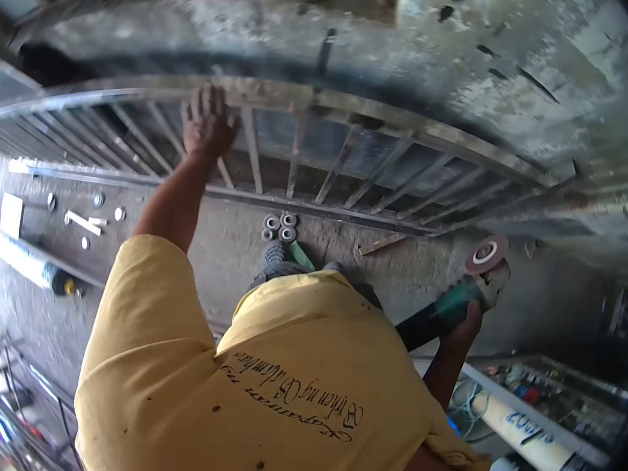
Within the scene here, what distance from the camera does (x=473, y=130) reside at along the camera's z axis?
564mm

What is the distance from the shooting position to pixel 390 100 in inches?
21.97

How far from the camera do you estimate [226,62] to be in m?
0.515

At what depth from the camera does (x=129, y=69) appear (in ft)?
1.683

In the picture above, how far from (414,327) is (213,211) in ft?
3.409

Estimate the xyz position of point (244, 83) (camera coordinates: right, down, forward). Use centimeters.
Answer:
(-16.4, -37.6, 56.1)

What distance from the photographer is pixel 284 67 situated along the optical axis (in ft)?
1.691

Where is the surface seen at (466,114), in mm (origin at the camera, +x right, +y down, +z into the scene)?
(383, -286, 520)

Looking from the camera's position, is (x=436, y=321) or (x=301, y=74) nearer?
(x=436, y=321)

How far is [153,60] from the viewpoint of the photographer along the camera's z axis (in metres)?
0.491

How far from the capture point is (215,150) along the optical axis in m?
0.443

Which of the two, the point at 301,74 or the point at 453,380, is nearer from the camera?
the point at 453,380

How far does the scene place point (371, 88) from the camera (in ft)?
1.750

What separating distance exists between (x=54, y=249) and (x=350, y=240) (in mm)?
1682

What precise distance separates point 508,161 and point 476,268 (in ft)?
1.520

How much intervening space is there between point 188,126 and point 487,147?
0.751 meters

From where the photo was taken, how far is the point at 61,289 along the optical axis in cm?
92.3

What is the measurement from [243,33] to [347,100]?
29.2cm

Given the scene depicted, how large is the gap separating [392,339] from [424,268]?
1161 millimetres

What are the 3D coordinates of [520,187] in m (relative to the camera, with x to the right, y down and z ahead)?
(0.763, -0.160, 0.738)
